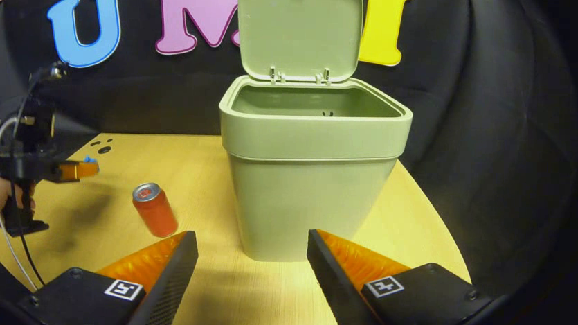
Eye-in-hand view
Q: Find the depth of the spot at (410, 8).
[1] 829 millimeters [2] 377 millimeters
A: [2] 377 millimeters
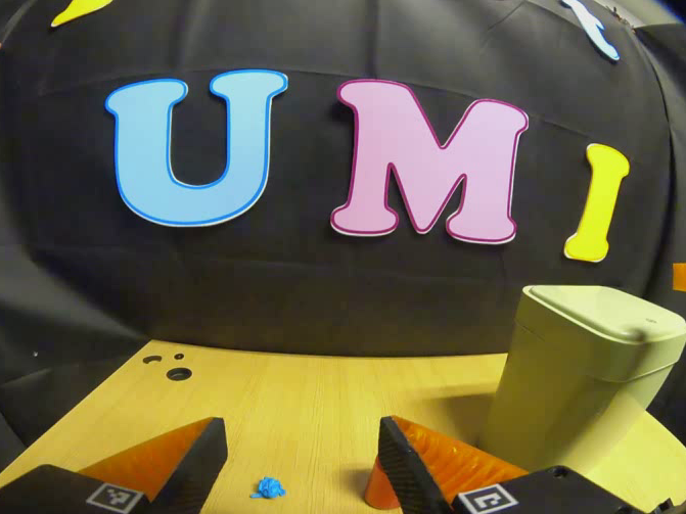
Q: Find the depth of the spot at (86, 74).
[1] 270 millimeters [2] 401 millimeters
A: [2] 401 millimeters
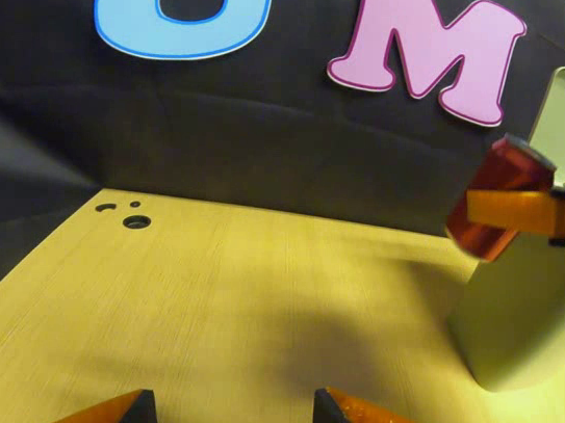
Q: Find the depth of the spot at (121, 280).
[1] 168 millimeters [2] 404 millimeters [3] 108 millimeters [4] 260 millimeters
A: [2] 404 millimeters
